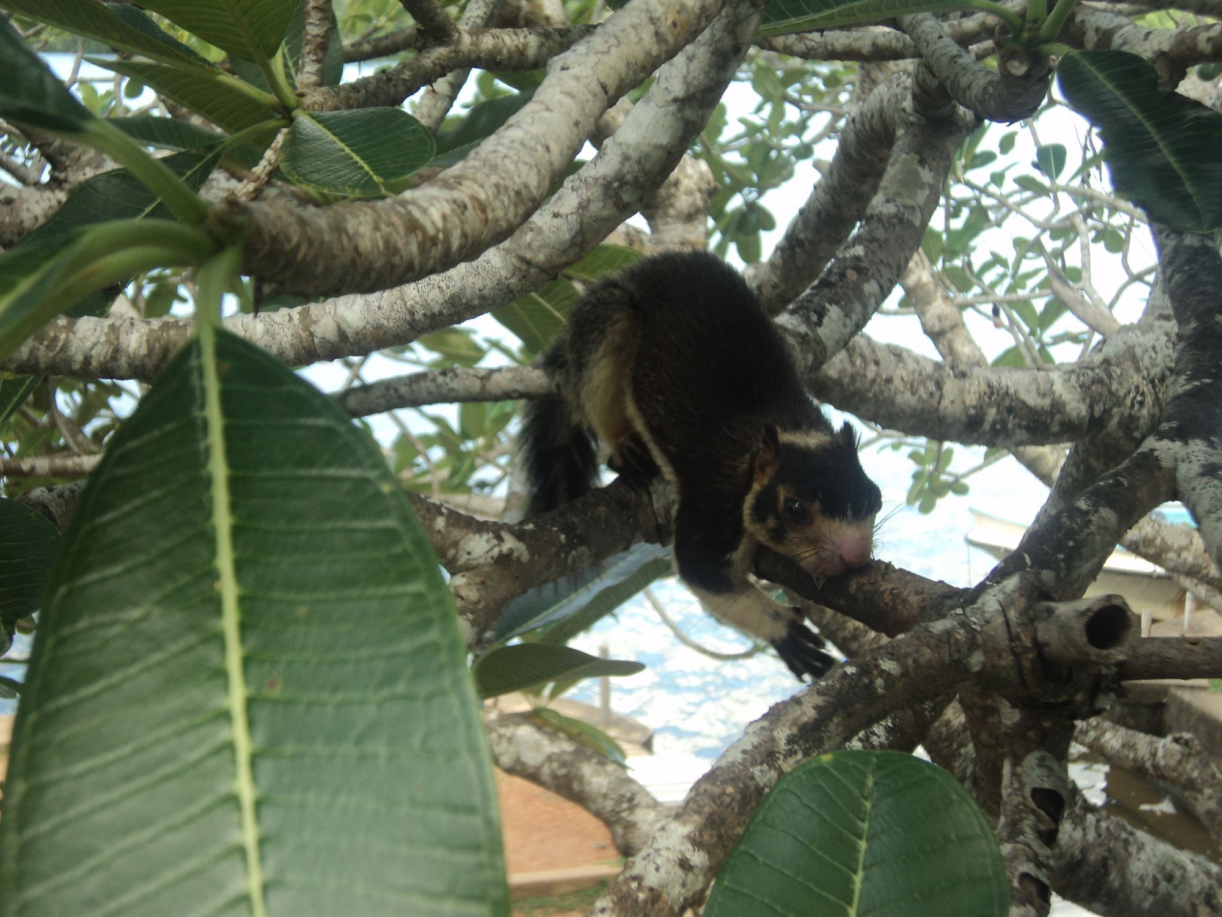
The thick tree branch at pixel (x=998, y=392) lies at roughly 88.5cm from the camera.
Between the spot at (x=618, y=316) and the large green leaf at pixel (x=122, y=195), the one lying at greater depth is the spot at (x=618, y=316).
The picture puts the glossy leaf at pixel (x=200, y=92) at a depth of 63.4cm.
Seen from the camera, the spot at (x=326, y=738) lies at a depth of 34.3cm.
Measured from the camera, the spot at (x=360, y=521) is 36.2cm away.
Taking depth into account, the thick tree branch at pixel (x=998, y=392) and the large green leaf at pixel (x=122, y=195) are 61.6cm apart.
The depth at the spot at (x=98, y=771) is 34.3cm.
The straight-line distance between the glossy leaf at pixel (x=200, y=92) and the spot at (x=326, y=738) is 42.5cm.
